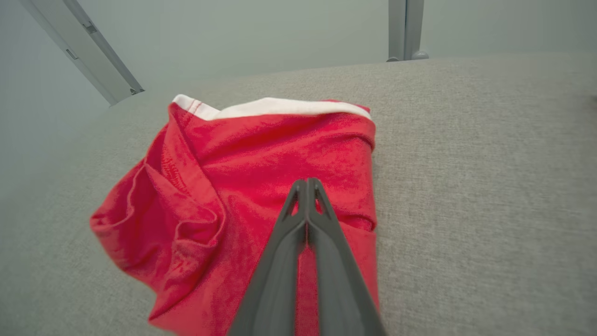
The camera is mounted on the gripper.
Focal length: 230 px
Which is nearest the camera out of the point at <292, 220> and the red garment at <233, 158>?
a) the red garment at <233, 158>
b) the point at <292, 220>

b) the point at <292, 220>

Need to know if the point at <352, 185> is further from the camera than the point at <144, 70>.
a) Yes
b) No

b) No

Please report the distance between the lens and the point at <70, 159>.
a) 28.0 in
b) 3.2 in
c) 6.5 in
d) 13.5 in

d) 13.5 in

Give me the depth of the point at <339, 259>.
a) 0.7 in
b) 2.5 in
c) 1.3 in

b) 2.5 in

What depth would a depth sensor at the camera report for the point at <525, 275>?
a) 2.7 in
b) 1.8 in
c) 4.2 in

c) 4.2 in

